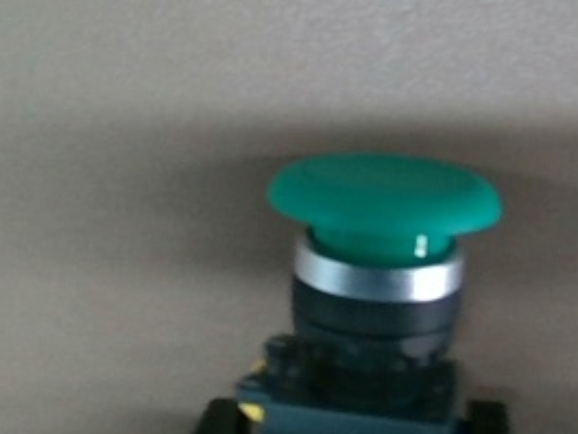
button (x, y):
(367, 336)
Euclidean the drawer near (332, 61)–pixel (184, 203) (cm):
drawer not visible
